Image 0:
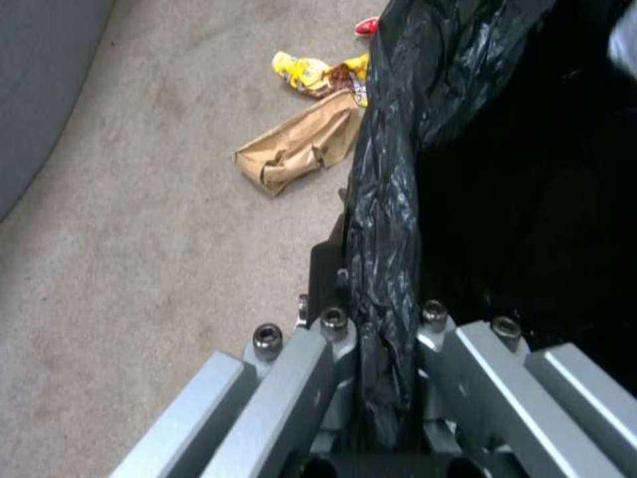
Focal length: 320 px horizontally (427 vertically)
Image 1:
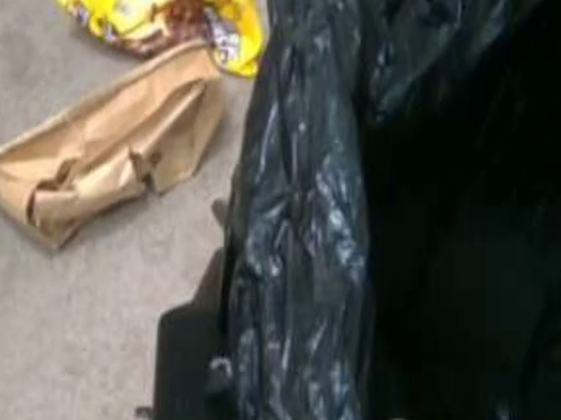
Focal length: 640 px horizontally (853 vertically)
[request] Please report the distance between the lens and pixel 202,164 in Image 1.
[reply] Around 0.502 meters.
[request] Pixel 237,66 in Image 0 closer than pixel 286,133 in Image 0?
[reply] No.
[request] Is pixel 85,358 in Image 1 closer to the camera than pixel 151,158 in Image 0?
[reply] Yes.
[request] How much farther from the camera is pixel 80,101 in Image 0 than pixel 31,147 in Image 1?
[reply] 0.195 meters.
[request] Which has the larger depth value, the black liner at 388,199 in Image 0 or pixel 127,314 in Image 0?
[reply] Pixel 127,314 in Image 0.
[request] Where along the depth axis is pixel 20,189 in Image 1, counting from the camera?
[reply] Around 0.436 meters.
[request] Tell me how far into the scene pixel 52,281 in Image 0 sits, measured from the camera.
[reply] Around 0.479 meters.
